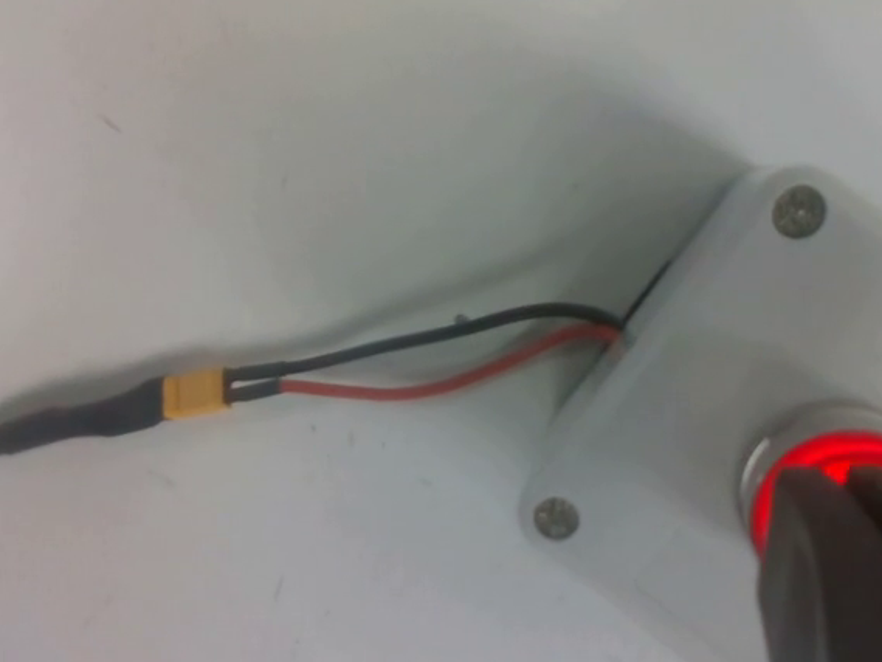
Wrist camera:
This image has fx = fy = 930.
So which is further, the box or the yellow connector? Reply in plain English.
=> That would be the yellow connector.
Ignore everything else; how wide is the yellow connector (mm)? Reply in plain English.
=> Something like 11 mm.
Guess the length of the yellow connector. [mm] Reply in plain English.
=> close to 15 mm
